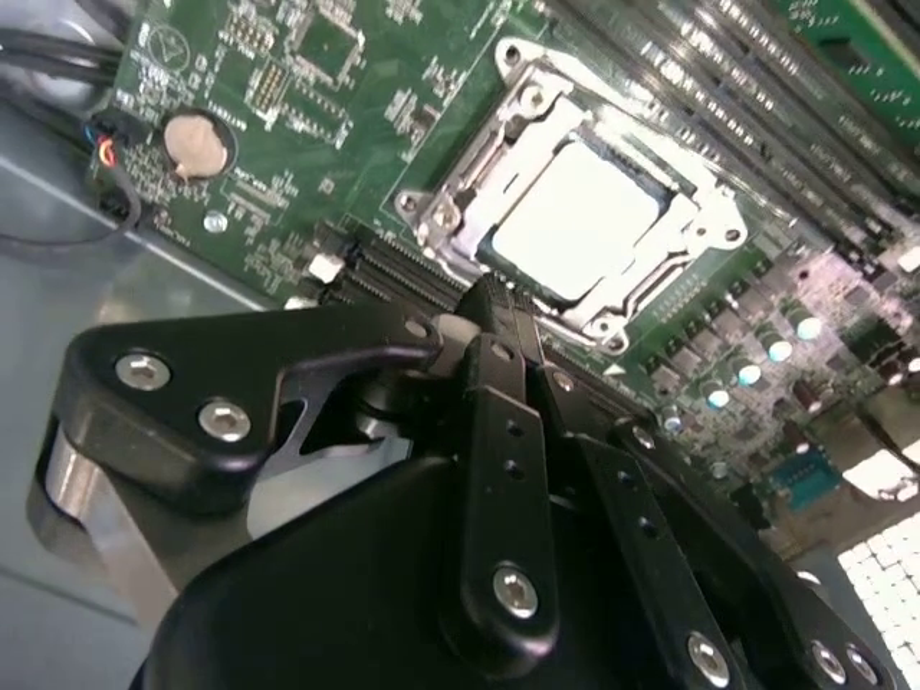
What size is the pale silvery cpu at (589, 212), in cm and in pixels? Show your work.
Physical size ≈ 4.5 cm
Edges: (534, 280), (623, 172)
Size in the image = √((623 - 534)² + (280 - 172)²) = 140 px
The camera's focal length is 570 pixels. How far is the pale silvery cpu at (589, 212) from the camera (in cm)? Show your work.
Distance = focal length × physical size / size in the image = 570 × 4.5 / 140 = 18.3 cm
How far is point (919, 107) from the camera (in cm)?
14.3
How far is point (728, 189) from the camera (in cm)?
17.9
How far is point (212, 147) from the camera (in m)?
0.179
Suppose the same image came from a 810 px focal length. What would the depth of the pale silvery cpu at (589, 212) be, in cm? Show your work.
Distance = focal length × physical size / size in the image = 810 × 4.5 / 140 = 26.0 cm
